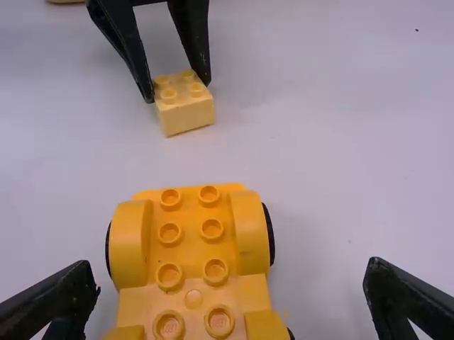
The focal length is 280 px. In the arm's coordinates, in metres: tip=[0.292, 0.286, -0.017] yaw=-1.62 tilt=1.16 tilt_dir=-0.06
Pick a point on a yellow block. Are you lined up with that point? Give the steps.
Yellow block: at (183, 100)
Spot straight below the gripper: (229, 276)
Error right in the image ≈ -0.026 m
Error up in the image ≈ 0.101 m
Image right, in the arm's axes = (cos(yaw), sin(yaw)) = (cos(-1.62), sin(-1.62)) = (-0.049, -0.999)
Image up, in the arm's axes = (-sin(yaw), cos(yaw)) = (0.999, -0.049)
Move = error right × image right + error up × image up = -0.026 × (-0.049, -0.999) + 0.101 × (0.999, -0.049) = (0.102, 0.021) m
New position = tip + move = (0.292, 0.286) + (0.102, 0.021) = (0.394, 0.307) m
Distance to move = √(0.102² + 0.021²) = 0.104 m
Lined up (within 0.02 m)? 0.104 ≥ 0.02, so no
